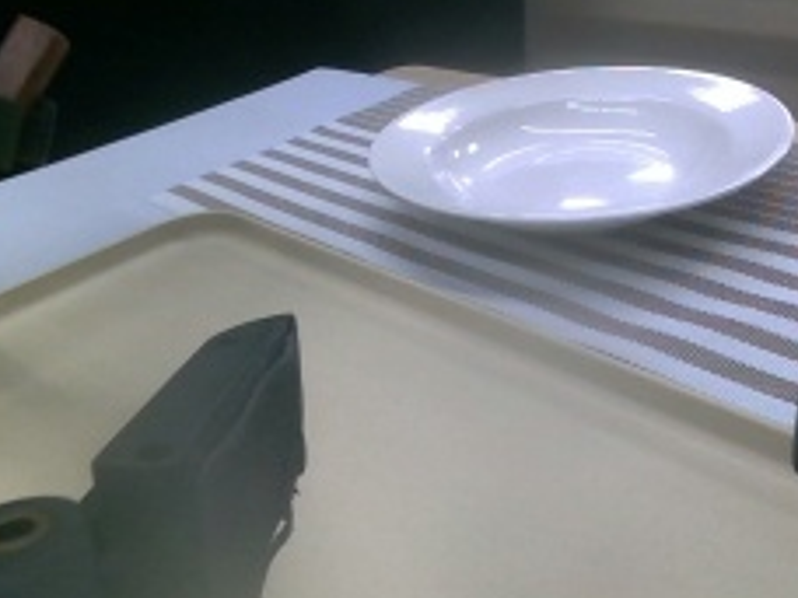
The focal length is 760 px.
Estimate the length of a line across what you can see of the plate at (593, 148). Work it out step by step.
Physical span ≈ 20.1 cm
Opposite edges: (372, 164), (794, 132)
Span in pixels = √((794 - 372)² + (164 - 132)²) = 423 px
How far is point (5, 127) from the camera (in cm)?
24.1
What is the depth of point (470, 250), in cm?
36.3
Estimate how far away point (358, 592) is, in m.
0.201
